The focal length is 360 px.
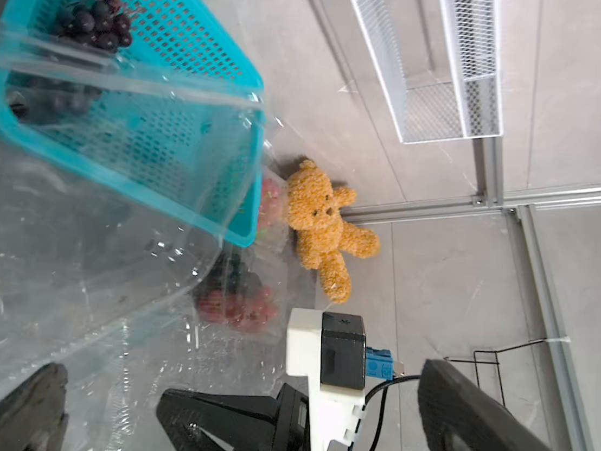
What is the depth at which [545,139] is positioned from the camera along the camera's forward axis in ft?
2.374

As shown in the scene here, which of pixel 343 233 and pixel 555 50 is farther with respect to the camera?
pixel 343 233

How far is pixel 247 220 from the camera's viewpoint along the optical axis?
0.491 metres

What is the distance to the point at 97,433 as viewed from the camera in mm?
376

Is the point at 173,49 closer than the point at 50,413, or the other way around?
the point at 50,413

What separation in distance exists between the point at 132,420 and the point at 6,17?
399 mm

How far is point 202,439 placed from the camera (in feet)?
0.823

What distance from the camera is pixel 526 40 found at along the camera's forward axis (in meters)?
0.536

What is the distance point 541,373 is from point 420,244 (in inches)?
12.46

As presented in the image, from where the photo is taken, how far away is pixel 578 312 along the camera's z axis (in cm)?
80.5

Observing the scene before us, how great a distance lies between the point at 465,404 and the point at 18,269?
365mm

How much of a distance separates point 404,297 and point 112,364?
71.2 centimetres

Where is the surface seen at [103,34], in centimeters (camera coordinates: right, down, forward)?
(-20.6, -18.8, 33.8)

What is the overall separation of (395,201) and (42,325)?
2.742ft

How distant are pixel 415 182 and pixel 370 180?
10.1 cm

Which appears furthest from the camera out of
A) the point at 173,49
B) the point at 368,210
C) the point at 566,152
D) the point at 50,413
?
the point at 368,210

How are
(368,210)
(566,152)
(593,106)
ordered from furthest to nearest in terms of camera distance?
1. (368,210)
2. (566,152)
3. (593,106)

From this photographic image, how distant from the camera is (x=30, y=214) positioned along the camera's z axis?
31.5 centimetres

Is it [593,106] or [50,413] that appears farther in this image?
[593,106]

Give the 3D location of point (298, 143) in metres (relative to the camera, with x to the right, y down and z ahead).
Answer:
(-0.008, -0.172, 0.789)

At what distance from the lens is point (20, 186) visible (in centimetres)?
30.7

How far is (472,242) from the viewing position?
928 millimetres

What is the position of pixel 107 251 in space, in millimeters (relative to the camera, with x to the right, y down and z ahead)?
(-221, 27, 392)
